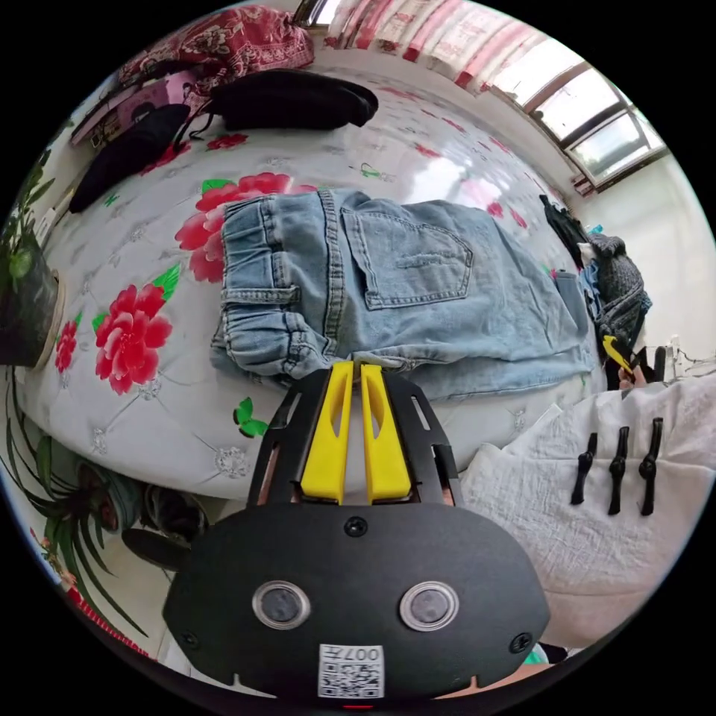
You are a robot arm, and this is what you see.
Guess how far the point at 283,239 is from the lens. 15.2 cm.
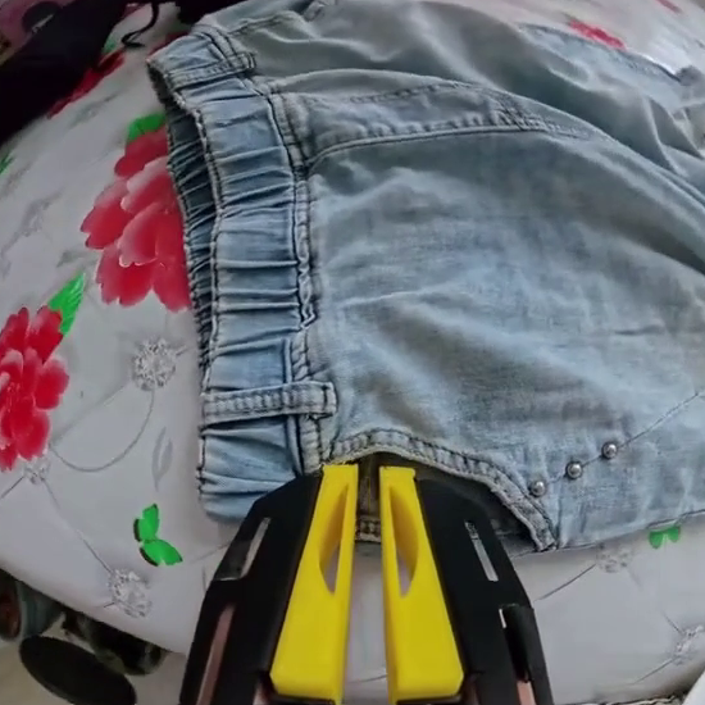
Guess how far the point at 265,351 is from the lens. 17.2 cm.
